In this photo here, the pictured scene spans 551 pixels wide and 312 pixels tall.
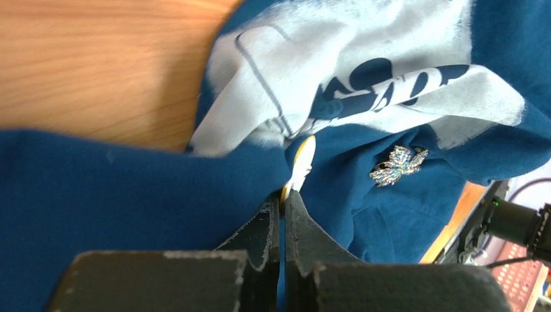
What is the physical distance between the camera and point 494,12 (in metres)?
0.153

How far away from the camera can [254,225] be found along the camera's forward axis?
0.317 ft

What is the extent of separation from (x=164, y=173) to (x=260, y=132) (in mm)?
39

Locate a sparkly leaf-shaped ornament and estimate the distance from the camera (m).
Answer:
(398, 164), 0.197 m

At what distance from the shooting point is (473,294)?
31 mm

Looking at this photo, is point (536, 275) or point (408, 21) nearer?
point (408, 21)

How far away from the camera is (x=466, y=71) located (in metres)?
0.136

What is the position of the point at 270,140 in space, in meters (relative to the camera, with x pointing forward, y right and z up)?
(0.122, -0.002, 0.006)

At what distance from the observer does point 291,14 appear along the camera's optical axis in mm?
124

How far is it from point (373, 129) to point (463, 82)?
46 millimetres

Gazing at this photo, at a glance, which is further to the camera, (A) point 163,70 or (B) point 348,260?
(A) point 163,70

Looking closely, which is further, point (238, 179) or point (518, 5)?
point (518, 5)

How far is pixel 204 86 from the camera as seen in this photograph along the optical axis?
116mm

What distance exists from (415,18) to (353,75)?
4.5 cm

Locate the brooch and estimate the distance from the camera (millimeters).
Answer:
[302, 160], 141 millimeters

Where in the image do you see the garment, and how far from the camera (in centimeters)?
(89,186), 9.7 centimeters

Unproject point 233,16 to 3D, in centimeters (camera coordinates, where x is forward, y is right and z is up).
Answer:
(11.7, -1.6, 5.4)

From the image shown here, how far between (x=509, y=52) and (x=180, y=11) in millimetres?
167

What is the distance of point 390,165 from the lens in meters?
0.194

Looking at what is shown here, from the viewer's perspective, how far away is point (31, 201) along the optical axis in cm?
9.0
